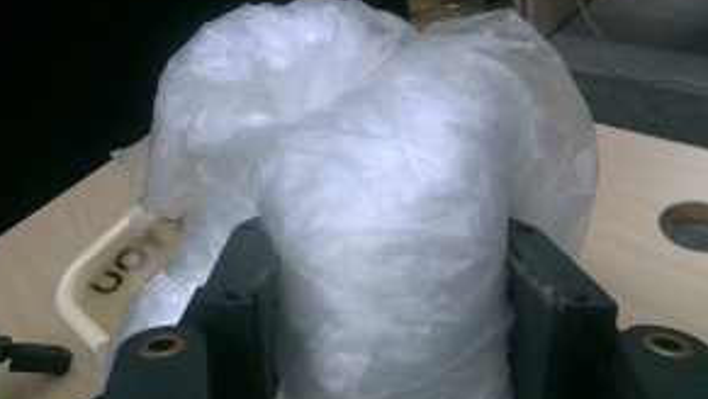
how far is it the bag seen at <390, 254> to the spot at <166, 227>
In cm, please. No need to be exact. Reply in plain English.
The 3D distance between the bag seen at <390, 254> and the spot at <166, 227> comes to 23cm.
how far is it the spot at <227, 349> to the spot at <653, 71>
In cm, please. No need to be exact. Reply in plain English.
The 3D distance between the spot at <227, 349> and the spot at <653, 71> comes to 182cm.
how far is it the spot at <118, 278> to the spot at <1, 332>
In cm, please. No need to be exact. Reply in plain English.
The 3D distance between the spot at <118, 278> and the spot at <1, 332> comes to 26cm.
how far is it the spot at <190, 344> to the spot at <422, 251>
In cm, please. No need to be exact. Reply in plain English.
The 3D distance between the spot at <190, 344> and the spot at <422, 251> comes to 4cm.
